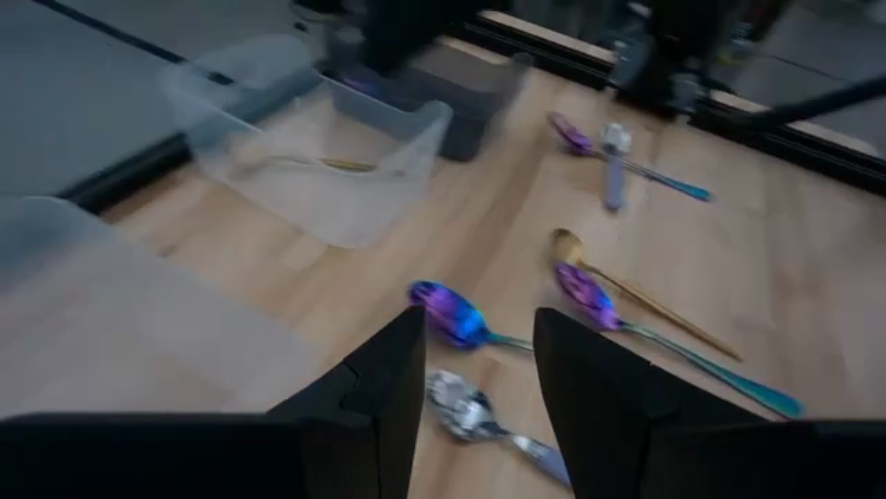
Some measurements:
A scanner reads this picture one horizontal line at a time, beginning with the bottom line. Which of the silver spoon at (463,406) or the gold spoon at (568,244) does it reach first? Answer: The silver spoon.
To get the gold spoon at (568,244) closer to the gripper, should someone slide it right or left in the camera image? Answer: Left.
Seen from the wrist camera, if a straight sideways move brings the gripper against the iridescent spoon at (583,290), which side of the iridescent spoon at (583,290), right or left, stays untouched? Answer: Right.
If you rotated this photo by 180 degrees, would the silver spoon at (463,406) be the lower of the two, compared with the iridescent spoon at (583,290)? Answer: No.
